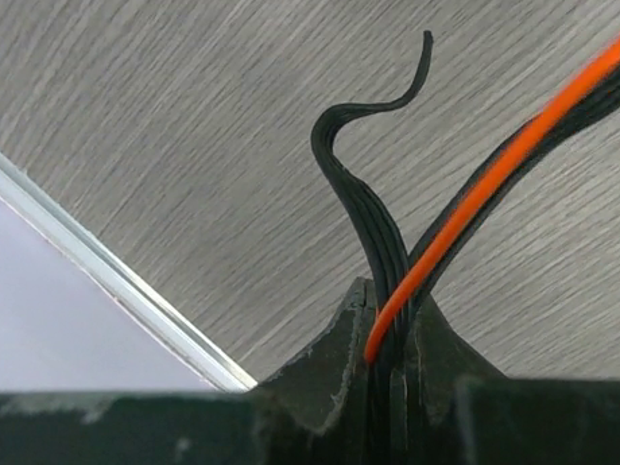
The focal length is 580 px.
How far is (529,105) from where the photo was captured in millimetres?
180

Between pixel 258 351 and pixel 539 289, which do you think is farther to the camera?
pixel 258 351

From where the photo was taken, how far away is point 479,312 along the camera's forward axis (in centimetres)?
22.4

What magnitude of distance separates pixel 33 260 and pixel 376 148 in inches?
8.02

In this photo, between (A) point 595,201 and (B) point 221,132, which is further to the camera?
(B) point 221,132

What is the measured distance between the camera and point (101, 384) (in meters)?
0.320

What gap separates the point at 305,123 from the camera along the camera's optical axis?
211 millimetres

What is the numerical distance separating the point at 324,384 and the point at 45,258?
0.900ft

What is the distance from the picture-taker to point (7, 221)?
1.055 ft

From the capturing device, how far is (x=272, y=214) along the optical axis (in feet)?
0.774

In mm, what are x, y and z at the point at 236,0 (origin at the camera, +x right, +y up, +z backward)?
(-24, 78, -199)

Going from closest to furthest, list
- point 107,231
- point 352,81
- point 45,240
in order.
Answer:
point 352,81, point 107,231, point 45,240

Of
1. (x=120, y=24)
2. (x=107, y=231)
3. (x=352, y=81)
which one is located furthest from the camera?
(x=107, y=231)

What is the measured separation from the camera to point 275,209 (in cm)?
23.4

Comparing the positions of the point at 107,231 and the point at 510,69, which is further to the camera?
the point at 107,231

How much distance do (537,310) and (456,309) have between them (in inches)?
1.24

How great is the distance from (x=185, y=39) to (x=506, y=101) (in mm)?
114

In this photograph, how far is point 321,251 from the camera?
9.28 inches

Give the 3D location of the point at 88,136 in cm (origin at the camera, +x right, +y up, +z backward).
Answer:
(-8.7, 3.9, -24.9)

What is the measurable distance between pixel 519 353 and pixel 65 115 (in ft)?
0.673

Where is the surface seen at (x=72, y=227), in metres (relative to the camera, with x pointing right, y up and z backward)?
(-0.105, 0.003, -0.281)

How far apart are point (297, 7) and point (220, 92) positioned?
4.4 centimetres

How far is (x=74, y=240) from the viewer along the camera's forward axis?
29.2cm
